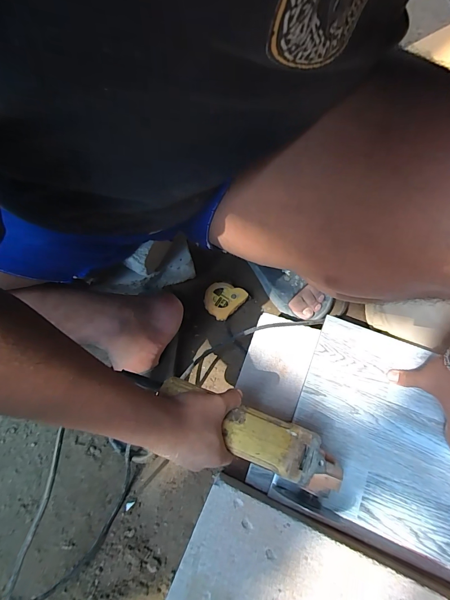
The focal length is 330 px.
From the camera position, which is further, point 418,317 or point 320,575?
point 418,317

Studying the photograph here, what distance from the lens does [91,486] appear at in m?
0.55

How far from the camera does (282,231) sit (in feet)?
0.94

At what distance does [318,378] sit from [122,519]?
1.292 ft

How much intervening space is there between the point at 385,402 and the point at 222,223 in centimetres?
37.5

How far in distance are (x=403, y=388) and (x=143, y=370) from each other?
39.8cm

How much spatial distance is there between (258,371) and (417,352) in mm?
255

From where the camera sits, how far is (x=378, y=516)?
444mm

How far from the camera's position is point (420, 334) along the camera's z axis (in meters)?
0.56

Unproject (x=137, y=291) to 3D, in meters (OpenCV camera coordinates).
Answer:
(-0.166, -0.017, 0.624)

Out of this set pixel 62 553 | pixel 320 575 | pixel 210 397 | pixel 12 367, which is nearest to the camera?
pixel 12 367

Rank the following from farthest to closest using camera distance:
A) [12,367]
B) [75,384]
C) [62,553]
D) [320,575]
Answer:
[62,553] → [320,575] → [75,384] → [12,367]

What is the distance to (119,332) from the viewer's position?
18.76 inches

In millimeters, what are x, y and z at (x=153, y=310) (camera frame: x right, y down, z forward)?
(-112, 16, 512)

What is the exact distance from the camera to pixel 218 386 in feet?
1.96

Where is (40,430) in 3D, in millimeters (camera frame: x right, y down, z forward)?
(-325, 230, 576)

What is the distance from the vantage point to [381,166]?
0.22 metres

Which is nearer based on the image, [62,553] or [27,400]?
[27,400]

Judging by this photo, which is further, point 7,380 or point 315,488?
point 315,488

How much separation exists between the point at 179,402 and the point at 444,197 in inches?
11.80

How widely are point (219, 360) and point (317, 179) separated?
422 millimetres

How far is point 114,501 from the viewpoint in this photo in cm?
54.4

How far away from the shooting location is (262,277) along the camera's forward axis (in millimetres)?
626
